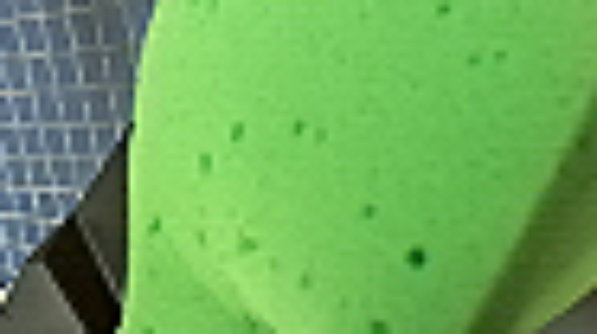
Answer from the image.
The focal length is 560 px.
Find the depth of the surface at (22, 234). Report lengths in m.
The depth is 0.910 m.

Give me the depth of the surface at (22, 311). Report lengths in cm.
47.6 cm, roughly.

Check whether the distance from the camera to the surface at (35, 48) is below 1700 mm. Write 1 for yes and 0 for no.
1

